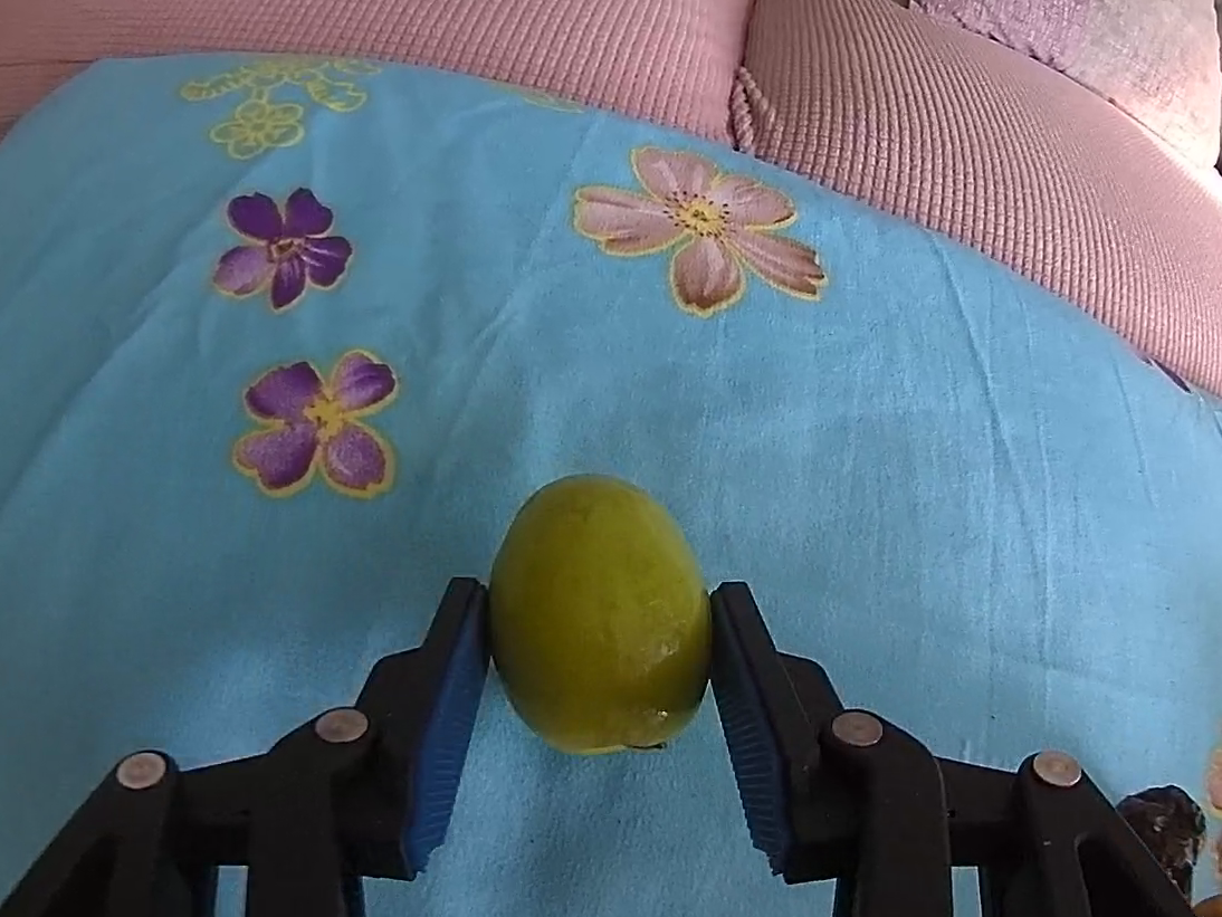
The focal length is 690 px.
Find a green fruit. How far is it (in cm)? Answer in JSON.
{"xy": [600, 604], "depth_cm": 10.0}
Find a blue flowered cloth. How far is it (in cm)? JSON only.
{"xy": [165, 438], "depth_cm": 14.4}
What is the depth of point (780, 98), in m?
0.363
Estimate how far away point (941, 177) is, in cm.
31.3
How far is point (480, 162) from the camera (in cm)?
22.0
